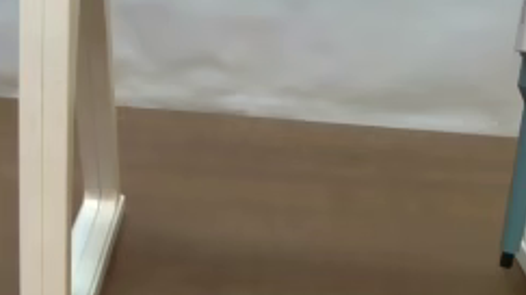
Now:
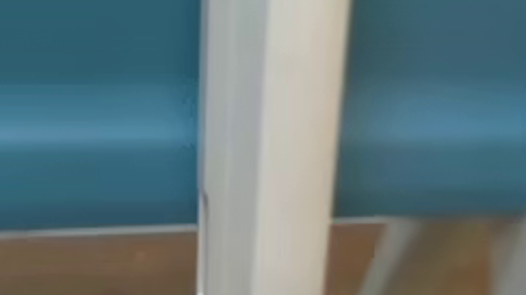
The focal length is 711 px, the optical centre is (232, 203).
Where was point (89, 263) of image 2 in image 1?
[333, 137]
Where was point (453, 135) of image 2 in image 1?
out of view
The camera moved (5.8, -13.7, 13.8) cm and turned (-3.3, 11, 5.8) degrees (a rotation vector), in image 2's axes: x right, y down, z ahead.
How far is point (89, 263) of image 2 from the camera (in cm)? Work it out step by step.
Match in image 1: (333, 137)
Lens distortion: small
Corrected for the turn = (333, 137) rotated by (3.3, -11, -5.8) degrees = (187, 93)
Shift in y = 93 − 263 = -170 px
Pixels from centre = 93 − 203 = -110 px
Depth = (focal length × move down − pixels from centre × move ahead) / shift = (711 × (-13.7) − (-110) × 13.8) / (-170) = (-9740.7 − (-1518)) / (-170) = -8222.7 / (-170) = 48.4 cm
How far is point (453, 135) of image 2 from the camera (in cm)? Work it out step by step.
Match in image 1: out of view, so can't triangulate
Depth ≈ 16.5 cm
